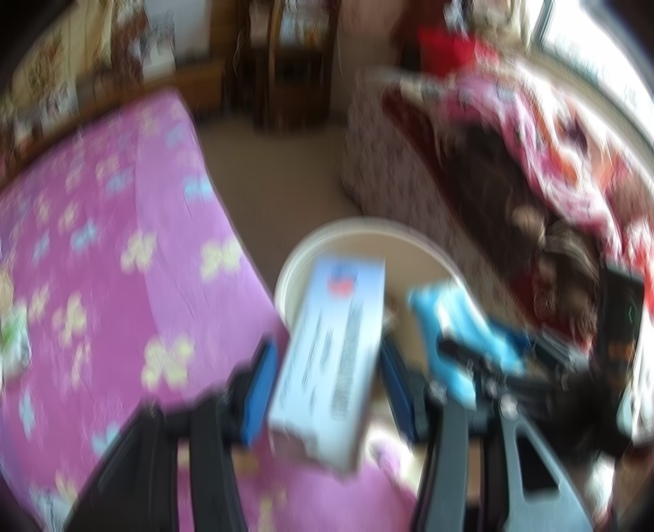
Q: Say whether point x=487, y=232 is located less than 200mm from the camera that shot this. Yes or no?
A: no
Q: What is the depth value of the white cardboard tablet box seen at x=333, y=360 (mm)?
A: 113mm
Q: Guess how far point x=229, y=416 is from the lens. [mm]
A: 70mm
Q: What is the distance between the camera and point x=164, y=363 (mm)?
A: 135mm
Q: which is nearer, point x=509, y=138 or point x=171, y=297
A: point x=171, y=297
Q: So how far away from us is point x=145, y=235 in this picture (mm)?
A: 184mm
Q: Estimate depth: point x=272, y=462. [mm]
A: 117mm
